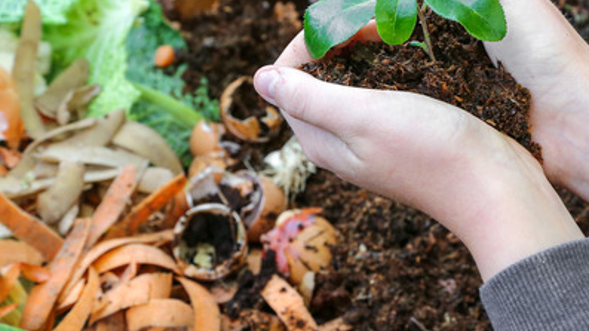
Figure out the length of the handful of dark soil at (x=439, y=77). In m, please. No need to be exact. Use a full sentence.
The object referred to as the handful of dark soil at (x=439, y=77) is roughly 0.12 m long.
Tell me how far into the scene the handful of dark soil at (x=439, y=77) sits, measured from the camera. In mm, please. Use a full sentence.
From where the picture was taken, the handful of dark soil at (x=439, y=77) is about 480 mm away.
